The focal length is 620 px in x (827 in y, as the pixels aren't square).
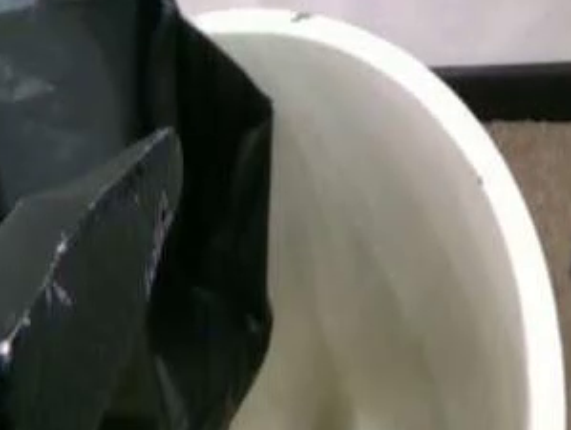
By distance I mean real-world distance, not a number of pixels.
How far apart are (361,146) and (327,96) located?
2.5 centimetres

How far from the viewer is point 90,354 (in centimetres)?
9.2

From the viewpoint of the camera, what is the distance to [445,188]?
249 mm

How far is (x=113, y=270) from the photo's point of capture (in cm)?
9.9

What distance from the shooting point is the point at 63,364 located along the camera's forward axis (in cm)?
8.6

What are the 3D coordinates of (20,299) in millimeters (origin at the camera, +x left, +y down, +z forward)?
(32, 7, 80)

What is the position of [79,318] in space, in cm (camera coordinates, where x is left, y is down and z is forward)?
(2.8, 1.0, 9.0)

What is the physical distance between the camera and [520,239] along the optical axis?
0.653 feet

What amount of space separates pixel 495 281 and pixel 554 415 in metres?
0.053

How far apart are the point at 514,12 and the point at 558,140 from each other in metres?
0.106

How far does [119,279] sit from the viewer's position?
101mm

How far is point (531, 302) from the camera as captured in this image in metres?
0.187

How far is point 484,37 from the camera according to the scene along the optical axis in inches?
20.29
